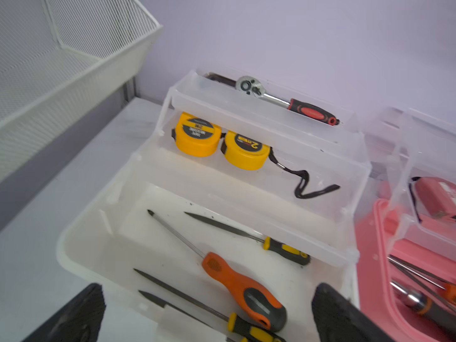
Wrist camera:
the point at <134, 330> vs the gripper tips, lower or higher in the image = lower
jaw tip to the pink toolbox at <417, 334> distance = 0.219 m
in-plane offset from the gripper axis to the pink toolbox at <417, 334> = 0.182 m to the right; 0.113 m down
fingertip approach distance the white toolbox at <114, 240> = 0.133 m
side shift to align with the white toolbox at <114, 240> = 0.119 m to the left
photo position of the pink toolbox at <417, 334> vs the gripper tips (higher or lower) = lower
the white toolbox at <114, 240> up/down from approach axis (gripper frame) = 0.093 m down
